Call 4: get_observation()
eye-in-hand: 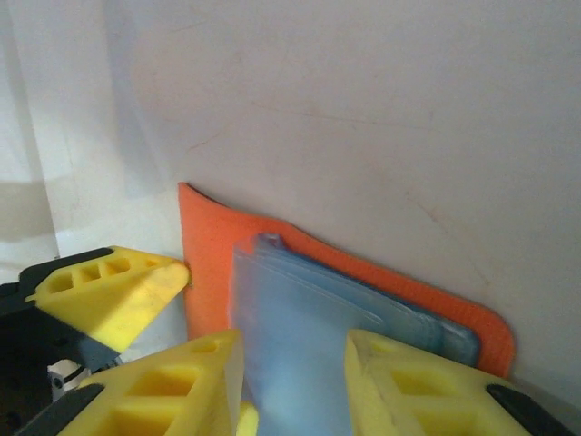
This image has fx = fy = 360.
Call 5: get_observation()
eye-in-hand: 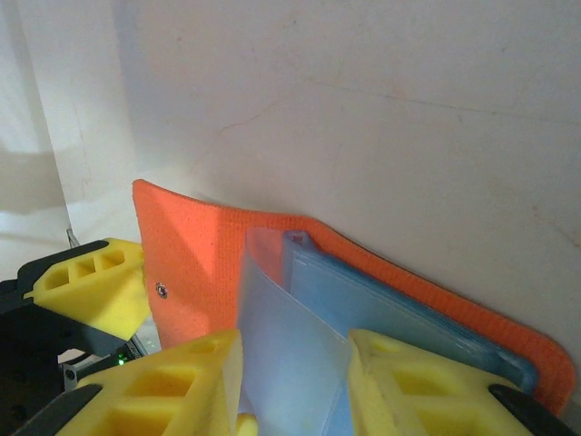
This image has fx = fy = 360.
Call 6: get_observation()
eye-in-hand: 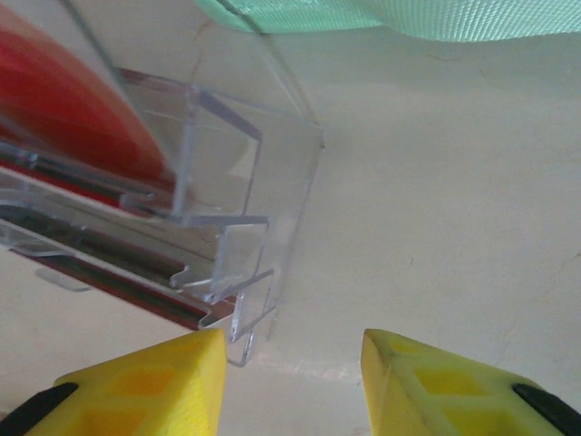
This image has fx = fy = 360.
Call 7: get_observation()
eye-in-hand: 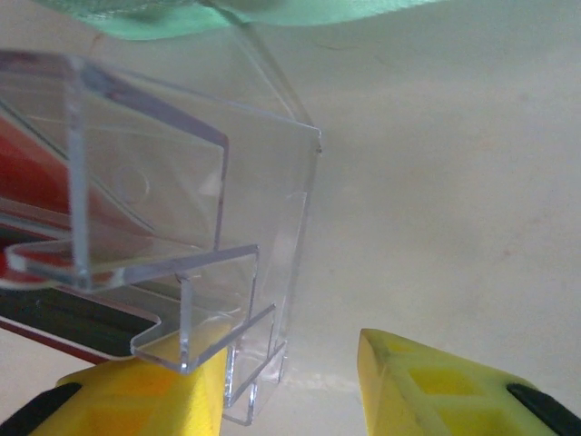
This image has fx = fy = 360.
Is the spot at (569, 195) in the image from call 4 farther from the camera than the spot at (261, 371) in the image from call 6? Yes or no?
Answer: no
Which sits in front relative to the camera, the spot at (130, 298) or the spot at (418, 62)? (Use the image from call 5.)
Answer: the spot at (418, 62)
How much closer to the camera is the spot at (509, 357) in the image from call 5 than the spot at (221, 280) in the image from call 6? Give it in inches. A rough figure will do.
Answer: 1 in
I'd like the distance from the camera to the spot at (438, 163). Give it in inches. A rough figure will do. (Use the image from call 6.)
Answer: 5 in
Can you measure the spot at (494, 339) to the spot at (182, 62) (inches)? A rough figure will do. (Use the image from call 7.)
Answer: 6 in
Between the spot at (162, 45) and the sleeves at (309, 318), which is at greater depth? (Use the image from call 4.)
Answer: the spot at (162, 45)
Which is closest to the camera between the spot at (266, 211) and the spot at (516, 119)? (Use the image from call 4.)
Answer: the spot at (516, 119)
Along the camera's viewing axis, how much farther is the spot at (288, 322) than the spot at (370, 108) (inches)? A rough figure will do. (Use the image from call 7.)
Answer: 1 in
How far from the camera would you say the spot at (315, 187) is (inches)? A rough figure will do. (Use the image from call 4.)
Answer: 4 in
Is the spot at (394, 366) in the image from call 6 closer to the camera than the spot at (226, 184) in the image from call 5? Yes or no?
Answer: yes
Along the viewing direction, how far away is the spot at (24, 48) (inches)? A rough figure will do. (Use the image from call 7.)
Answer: 6 in
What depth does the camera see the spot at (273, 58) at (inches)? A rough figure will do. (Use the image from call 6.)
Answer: 6 in
